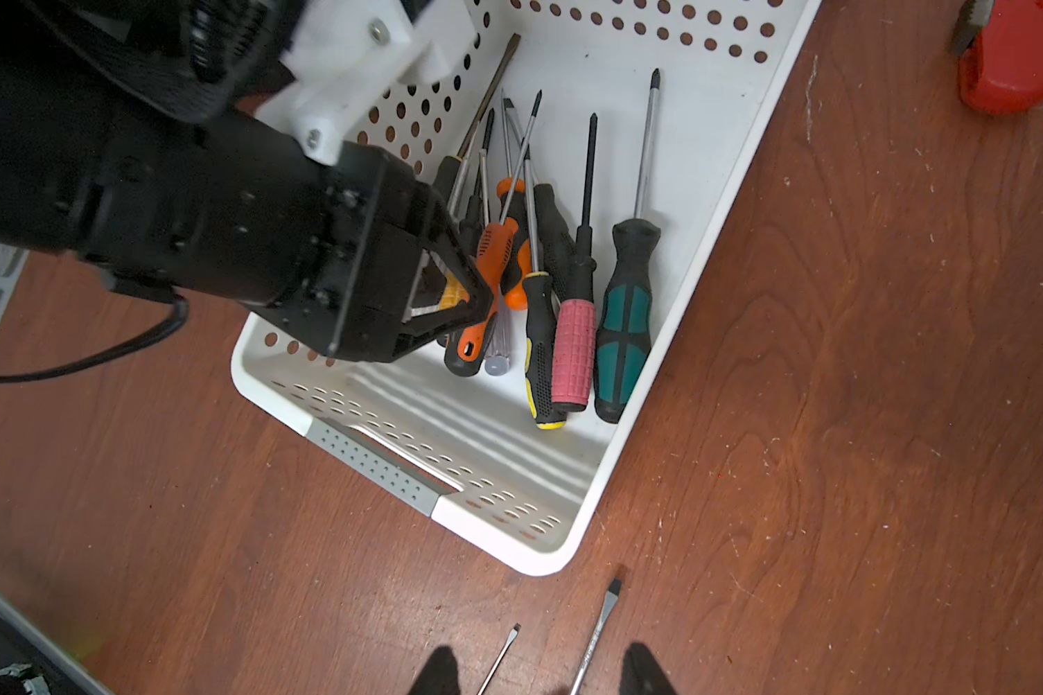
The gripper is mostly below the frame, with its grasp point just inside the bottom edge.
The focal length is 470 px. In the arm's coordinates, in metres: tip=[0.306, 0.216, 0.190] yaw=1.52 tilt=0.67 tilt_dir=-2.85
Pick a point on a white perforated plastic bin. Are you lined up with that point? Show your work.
White perforated plastic bin: at (439, 434)
Spot straight below the gripper: (619, 549)
Gap right in the picture ≈ -0.113 m
Gap up in the picture ≈ 0.064 m
Picture right, in the arm's axes = (cos(yaw), sin(yaw)) = (cos(1.52), sin(1.52)) = (0.051, 0.999)
Picture up, in the arm's axes = (-sin(yaw), cos(yaw)) = (-0.999, 0.051)
Move = gap right × picture right + gap up × picture up = -0.113 × (0.051, 0.999) + 0.064 × (-0.999, 0.051) = (-0.070, -0.110) m
Target = tip + move = (0.306, 0.216) + (-0.070, -0.110) = (0.236, 0.106) m
Distance to move = √((-0.070)² + (-0.110)²) = 0.130 m
Lined up (within 0.02 m)? 0.130 ≥ 0.02, so no
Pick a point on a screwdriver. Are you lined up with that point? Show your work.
Screwdriver: at (628, 298)
Spot straight below the gripper: (619, 549)
Gap right in the picture ≈ 0.012 m
Gap up in the picture ≈ 0.128 m
Picture right, in the arm's axes = (cos(yaw), sin(yaw)) = (cos(1.52), sin(1.52)) = (0.051, 0.999)
Picture up, in the arm's axes = (-sin(yaw), cos(yaw)) = (-0.999, 0.051)
Move = gap right × picture right + gap up × picture up = 0.012 × (0.051, 0.999) + 0.128 × (-0.999, 0.051) = (-0.127, 0.019) m
Target = tip + move = (0.306, 0.216) + (-0.127, 0.019) = (0.179, 0.235) m
Distance to move = √((-0.127)² + 0.019²) = 0.128 m
Lined up (within 0.02 m)? 0.128 ≥ 0.02, so no
